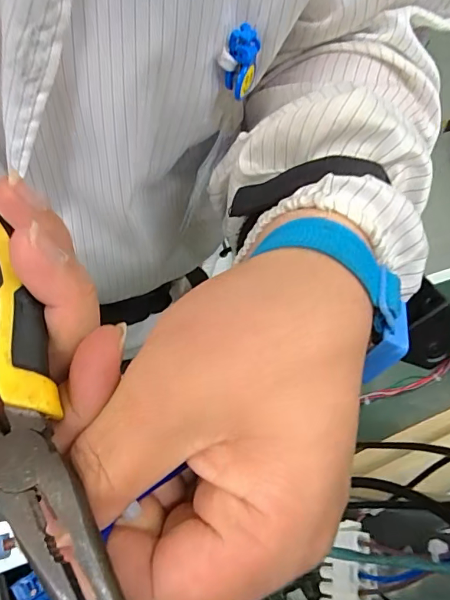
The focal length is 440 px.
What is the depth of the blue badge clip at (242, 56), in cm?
21.1
